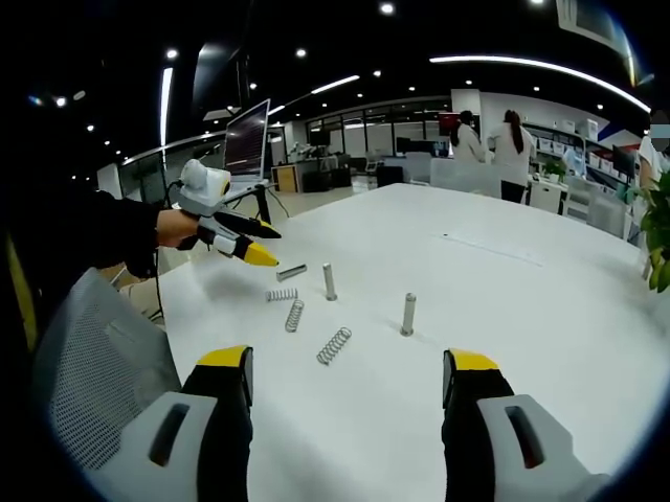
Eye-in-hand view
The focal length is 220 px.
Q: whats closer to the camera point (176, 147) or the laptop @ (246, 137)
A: That's the laptop @ (246, 137).
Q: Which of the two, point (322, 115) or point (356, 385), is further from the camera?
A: That would be point (322, 115).
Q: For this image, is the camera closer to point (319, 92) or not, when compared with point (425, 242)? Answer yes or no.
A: No
